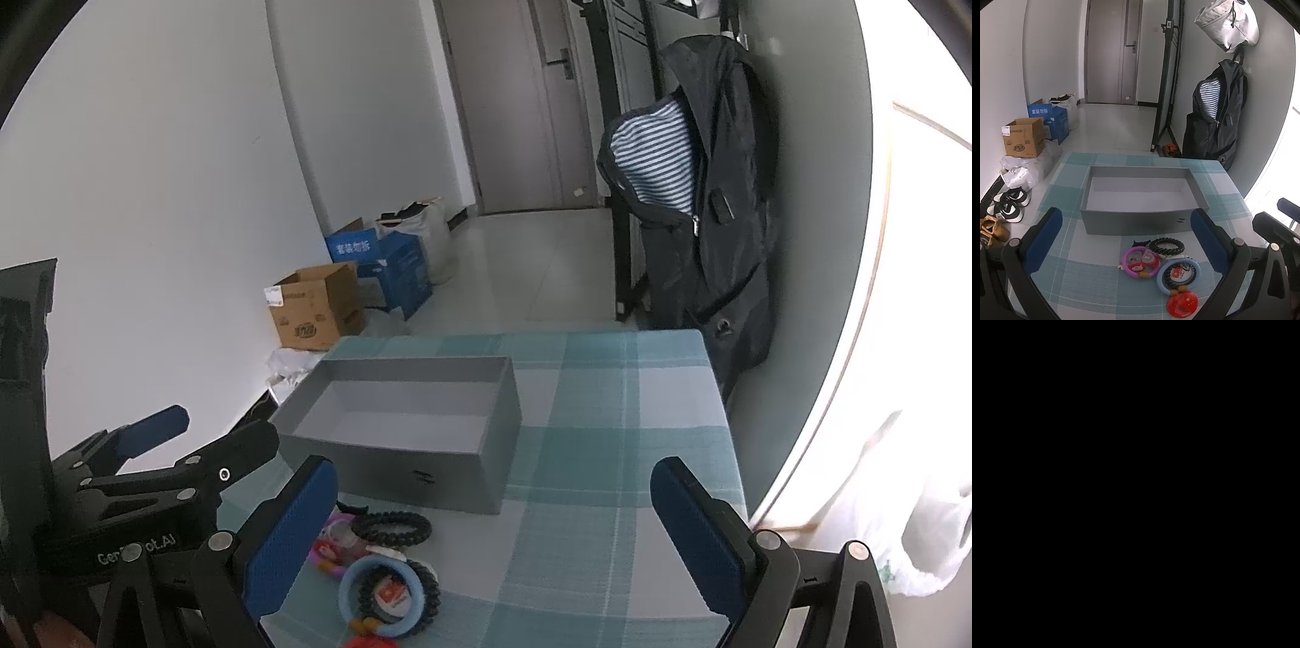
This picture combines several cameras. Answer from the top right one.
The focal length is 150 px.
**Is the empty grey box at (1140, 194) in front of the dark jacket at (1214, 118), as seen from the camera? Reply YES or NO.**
YES

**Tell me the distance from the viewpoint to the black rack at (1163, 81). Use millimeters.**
about 893 mm

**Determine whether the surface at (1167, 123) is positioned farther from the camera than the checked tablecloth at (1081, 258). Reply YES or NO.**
YES

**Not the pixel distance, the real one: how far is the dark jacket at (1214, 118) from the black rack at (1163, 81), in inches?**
about 23.7 in

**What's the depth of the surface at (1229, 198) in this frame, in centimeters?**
about 29.8 cm

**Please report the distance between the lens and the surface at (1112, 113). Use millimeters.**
about 1920 mm

